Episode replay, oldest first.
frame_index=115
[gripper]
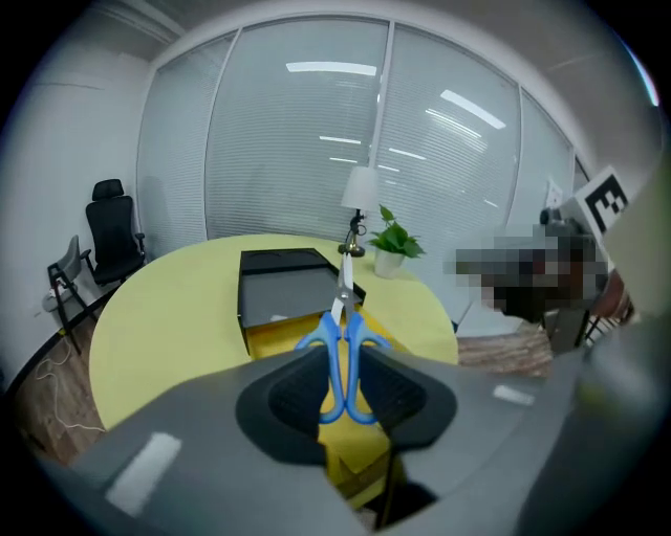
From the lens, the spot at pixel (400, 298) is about 427 mm away.
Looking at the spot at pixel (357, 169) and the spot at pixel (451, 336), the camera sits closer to the spot at pixel (451, 336).
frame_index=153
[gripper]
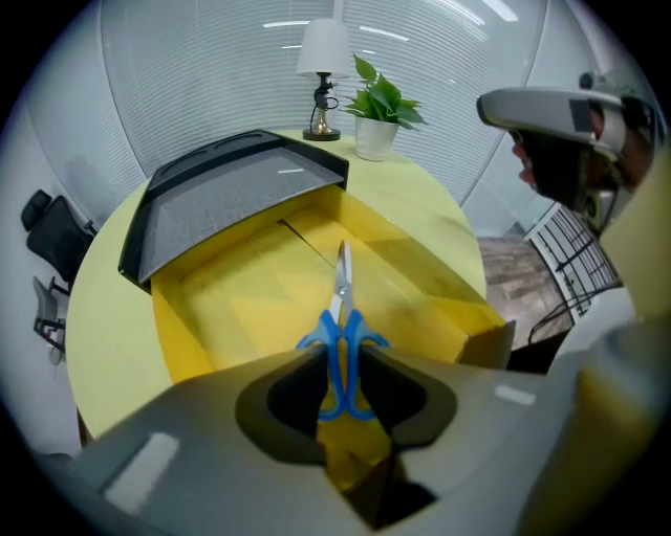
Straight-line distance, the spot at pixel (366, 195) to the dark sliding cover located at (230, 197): 199 mm.
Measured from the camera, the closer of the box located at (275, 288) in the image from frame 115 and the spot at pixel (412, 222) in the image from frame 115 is the box located at (275, 288) in the image from frame 115.
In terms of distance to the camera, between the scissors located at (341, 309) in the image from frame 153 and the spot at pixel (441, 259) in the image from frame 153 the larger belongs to the spot at pixel (441, 259) in the image from frame 153.
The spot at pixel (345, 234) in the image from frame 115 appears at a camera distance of 926 mm.
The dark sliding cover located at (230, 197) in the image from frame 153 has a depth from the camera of 119 mm.
